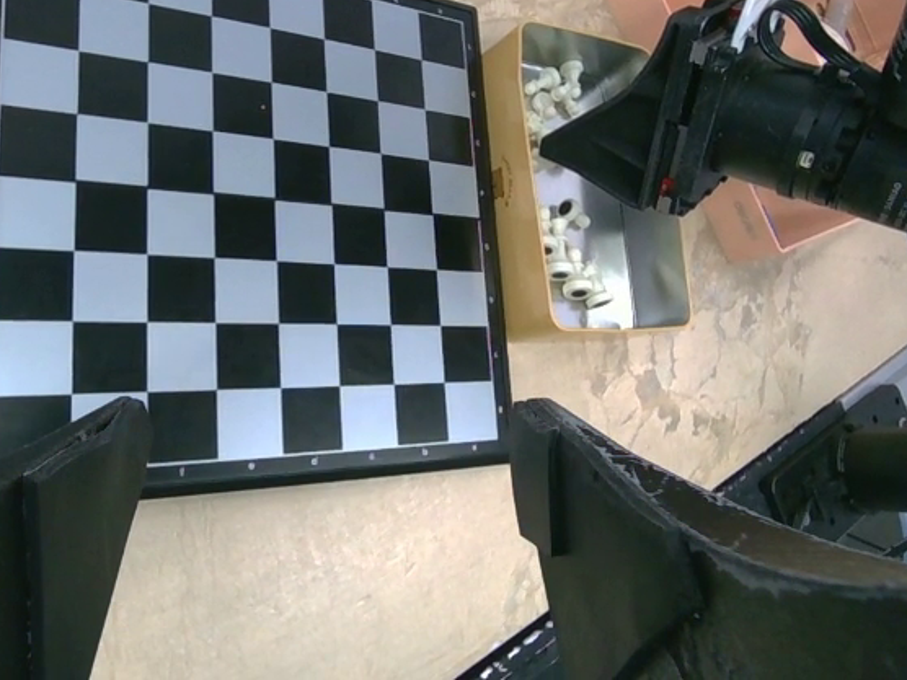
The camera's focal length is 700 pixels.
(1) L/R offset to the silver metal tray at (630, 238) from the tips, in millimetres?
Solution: Just about 184mm right.
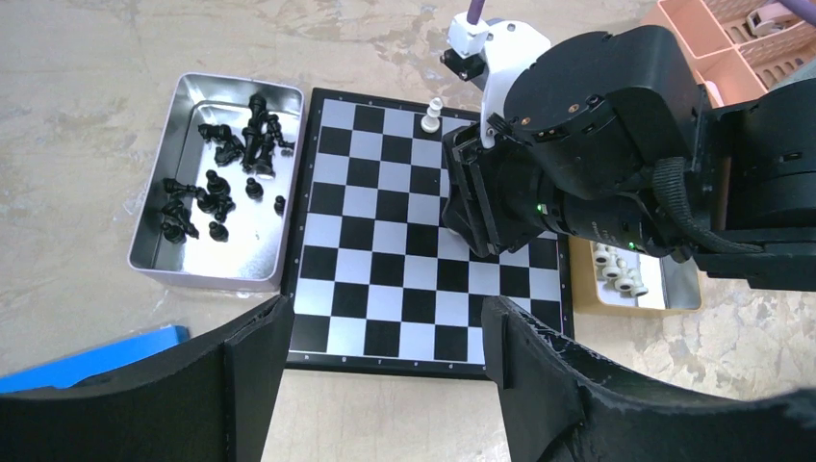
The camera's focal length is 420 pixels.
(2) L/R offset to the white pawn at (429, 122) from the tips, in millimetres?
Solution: Just about 24mm right.
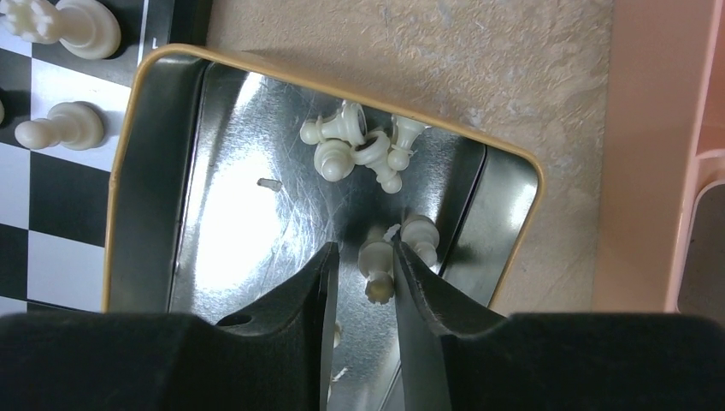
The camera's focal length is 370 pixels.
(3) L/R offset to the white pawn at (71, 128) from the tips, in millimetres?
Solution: Just about 94mm left.
